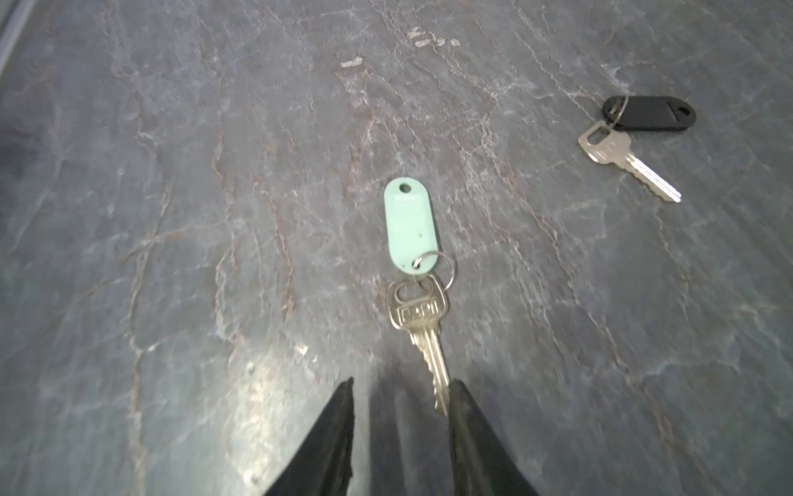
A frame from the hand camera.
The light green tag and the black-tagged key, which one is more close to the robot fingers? the light green tag
